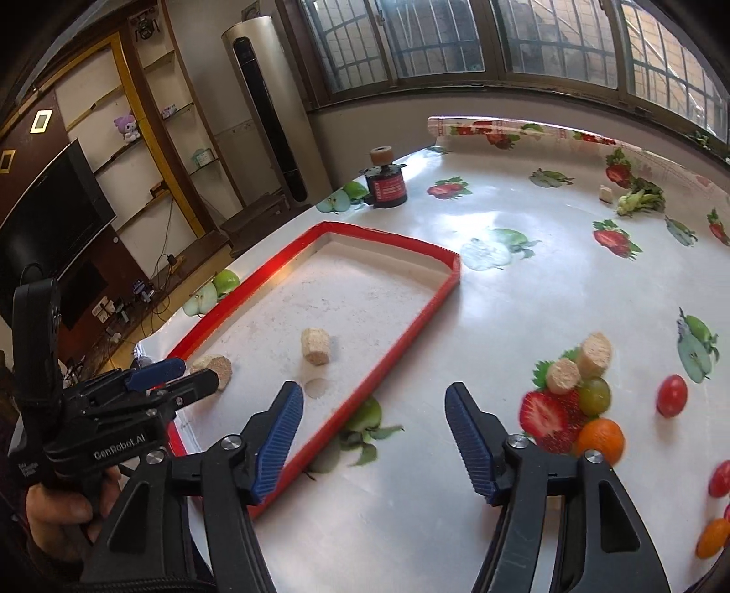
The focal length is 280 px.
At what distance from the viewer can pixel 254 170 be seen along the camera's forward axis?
1.820 metres

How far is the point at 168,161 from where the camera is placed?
1.284m

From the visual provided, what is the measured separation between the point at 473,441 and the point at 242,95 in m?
2.334

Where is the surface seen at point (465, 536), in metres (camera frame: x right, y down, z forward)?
(0.056, 0.134, 0.123)

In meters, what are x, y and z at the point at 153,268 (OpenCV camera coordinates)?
(-1.597, -0.331, 1.576)

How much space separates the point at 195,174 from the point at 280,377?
6.529 ft

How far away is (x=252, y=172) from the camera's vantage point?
1813mm

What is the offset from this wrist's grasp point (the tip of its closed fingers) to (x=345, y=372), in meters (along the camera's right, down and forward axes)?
(-0.023, 0.011, 0.096)

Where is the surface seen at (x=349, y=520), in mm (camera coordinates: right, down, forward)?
(-15, 134, 146)

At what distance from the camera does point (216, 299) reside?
33.9cm

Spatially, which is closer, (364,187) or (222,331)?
(222,331)

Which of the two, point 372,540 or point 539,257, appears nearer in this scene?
point 372,540

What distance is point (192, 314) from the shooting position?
32.6 centimetres

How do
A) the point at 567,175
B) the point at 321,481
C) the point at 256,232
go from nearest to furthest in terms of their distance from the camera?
1. the point at 321,481
2. the point at 567,175
3. the point at 256,232

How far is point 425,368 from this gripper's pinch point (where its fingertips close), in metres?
0.092

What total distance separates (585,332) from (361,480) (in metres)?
0.214

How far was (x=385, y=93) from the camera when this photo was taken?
49.41 inches

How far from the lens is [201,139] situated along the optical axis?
141.5cm

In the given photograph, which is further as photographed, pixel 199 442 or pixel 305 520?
pixel 199 442

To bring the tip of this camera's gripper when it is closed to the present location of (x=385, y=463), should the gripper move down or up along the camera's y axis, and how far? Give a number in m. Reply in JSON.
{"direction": "down", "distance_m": 0.063}

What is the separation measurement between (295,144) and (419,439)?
196.7 centimetres

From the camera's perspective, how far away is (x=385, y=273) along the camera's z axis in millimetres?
296

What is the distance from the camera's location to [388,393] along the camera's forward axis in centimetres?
20.5

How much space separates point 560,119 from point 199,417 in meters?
1.448

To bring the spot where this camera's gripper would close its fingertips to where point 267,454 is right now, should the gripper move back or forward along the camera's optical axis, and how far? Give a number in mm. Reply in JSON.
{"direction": "back", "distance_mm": 55}

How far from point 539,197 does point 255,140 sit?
2.106m

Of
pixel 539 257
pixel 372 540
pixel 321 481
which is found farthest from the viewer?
pixel 539 257
